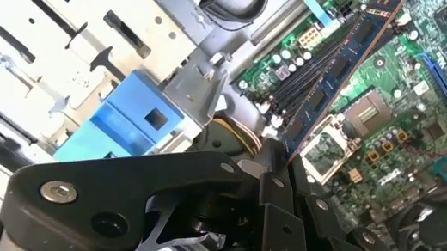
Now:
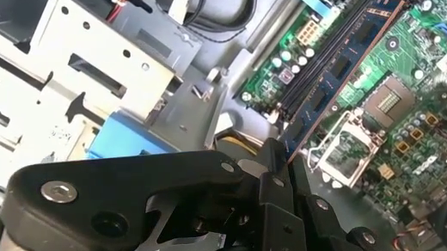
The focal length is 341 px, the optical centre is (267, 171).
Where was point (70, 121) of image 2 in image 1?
[91, 70]
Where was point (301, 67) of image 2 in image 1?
[297, 67]
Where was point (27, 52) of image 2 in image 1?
[68, 0]
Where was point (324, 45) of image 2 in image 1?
[321, 51]
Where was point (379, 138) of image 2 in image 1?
[354, 144]
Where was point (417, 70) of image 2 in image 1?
[396, 89]
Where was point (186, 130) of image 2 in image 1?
[191, 100]
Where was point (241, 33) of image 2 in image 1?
[248, 26]
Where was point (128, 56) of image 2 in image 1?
[159, 23]
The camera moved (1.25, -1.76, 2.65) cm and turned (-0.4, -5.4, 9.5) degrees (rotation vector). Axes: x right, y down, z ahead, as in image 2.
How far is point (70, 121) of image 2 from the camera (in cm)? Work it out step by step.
Match in image 1: (91, 70)
Lens distortion: small
With the camera's turn undone = (91, 70) rotated by (0.4, 5.4, -9.5) degrees = (116, 99)
Shift in x = 116 - 70 = 46 px
Pixels from centre = 116 - 267 = -151 px
Depth = (focal length · move right - pixels from centre · move ahead) / shift = (341 · 1.25 - (-151) · 2.65) / 46 = (426.25 - (-400.15)) / 46 = 826.4 / 46 = 18.0 cm
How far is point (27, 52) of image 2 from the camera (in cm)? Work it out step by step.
Match in image 1: (68, 0)
Lens distortion: small
With the camera's turn undone = (68, 0) rotated by (0.4, 5.4, -9.5) degrees = (84, 37)
Shift in x = 84 - 27 = 57 px
Pixels from centre = 84 - 267 = -183 px
Depth = (focal length · move right - pixels from centre · move ahead) / shift = (341 · 1.25 - (-183) · 2.65) / 57 = (426.25 - (-484.95)) / 57 = 911.2 / 57 = 16.0 cm
